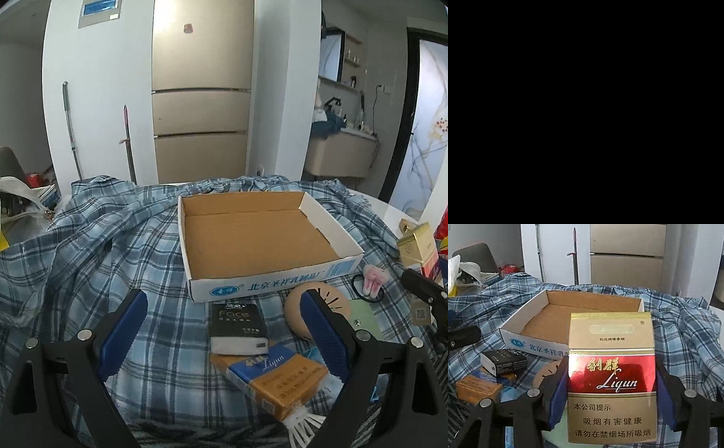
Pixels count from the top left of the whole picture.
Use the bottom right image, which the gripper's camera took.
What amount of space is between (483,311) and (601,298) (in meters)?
0.304

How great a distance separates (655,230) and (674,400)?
3.795 ft

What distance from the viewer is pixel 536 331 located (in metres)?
0.337

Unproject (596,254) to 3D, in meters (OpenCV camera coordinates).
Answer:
(0.062, -0.575, 1.098)

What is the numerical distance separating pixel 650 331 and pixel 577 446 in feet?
0.476

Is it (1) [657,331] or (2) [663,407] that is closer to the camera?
(2) [663,407]

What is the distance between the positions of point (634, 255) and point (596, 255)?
0.266 metres

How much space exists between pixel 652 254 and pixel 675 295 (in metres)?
0.678

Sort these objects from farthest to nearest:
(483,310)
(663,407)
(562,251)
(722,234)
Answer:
(562,251) > (722,234) > (483,310) > (663,407)

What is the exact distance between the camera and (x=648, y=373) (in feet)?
0.316

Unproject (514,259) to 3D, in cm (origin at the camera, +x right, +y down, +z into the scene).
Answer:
(-156.4, -154.2, 308.5)

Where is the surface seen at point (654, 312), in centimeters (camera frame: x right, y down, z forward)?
(15.8, -5.2, 37.0)

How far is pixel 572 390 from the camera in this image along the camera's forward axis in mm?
102

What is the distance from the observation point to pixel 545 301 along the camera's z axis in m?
0.413

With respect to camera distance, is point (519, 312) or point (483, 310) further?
point (483, 310)

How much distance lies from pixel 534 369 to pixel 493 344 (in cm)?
12.1

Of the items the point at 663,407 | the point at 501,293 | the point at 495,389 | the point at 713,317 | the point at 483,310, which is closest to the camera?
the point at 663,407

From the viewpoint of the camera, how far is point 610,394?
3.82 inches

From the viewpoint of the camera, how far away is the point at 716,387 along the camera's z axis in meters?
0.165

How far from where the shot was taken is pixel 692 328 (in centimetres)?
25.5

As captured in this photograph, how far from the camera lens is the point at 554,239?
61.09 inches

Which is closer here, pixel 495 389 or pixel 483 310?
pixel 495 389

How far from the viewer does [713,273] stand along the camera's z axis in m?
0.986
